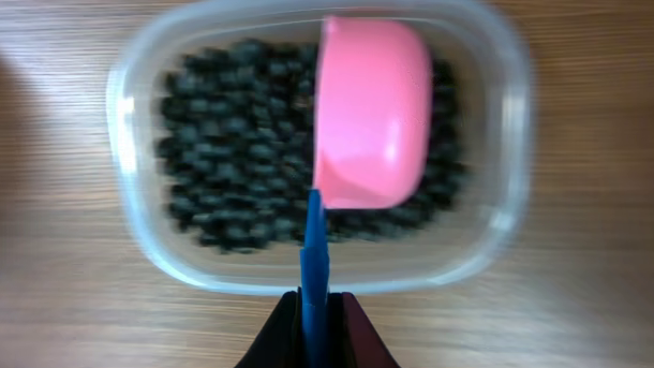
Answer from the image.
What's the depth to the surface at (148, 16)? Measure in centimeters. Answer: Somewhere near 19.3 centimeters.
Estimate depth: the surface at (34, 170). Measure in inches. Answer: Close to 8.3 inches.
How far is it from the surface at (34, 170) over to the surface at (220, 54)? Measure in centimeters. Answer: Straight line: 15.7 centimeters.
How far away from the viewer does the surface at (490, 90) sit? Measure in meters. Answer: Approximately 0.199 meters.
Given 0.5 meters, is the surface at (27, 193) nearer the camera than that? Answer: yes
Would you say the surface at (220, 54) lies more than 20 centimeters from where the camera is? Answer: no
